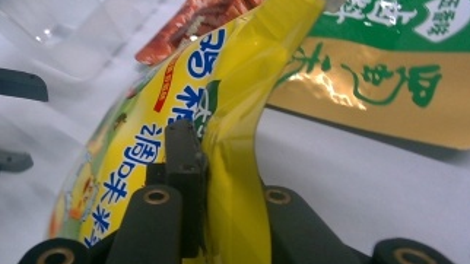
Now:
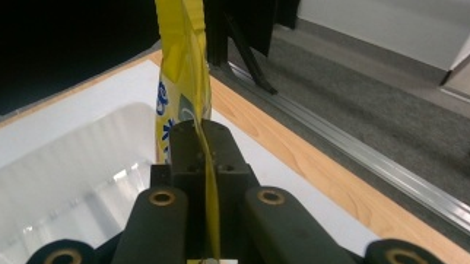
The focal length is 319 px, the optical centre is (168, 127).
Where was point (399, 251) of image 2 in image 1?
on the gripper
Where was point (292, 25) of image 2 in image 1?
out of view
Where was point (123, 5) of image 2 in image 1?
out of view
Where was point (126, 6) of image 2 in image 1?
out of view
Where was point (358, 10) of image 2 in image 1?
out of view
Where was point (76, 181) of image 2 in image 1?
out of view
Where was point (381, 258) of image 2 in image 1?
on the gripper
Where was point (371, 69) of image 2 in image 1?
out of view
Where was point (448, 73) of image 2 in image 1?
out of view
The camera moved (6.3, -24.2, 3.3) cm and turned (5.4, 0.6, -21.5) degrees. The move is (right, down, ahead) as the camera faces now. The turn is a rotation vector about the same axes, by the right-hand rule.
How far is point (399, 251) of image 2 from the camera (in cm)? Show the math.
In image 1: it moves with the camera, so can't triangulate
Estimated depth ≈ 5.5 cm
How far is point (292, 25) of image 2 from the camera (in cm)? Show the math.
In image 1: out of view, so can't triangulate
Estimated depth ≈ 177.7 cm
